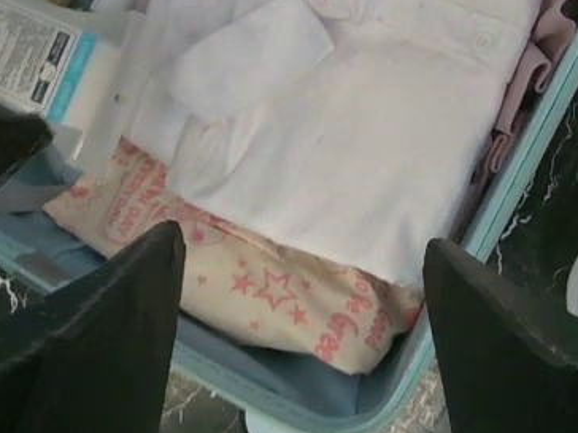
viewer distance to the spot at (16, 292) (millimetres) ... 504
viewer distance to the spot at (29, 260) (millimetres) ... 364
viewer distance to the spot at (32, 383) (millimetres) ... 75
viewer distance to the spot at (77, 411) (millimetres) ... 89
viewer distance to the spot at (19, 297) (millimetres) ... 503
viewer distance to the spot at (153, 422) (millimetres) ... 129
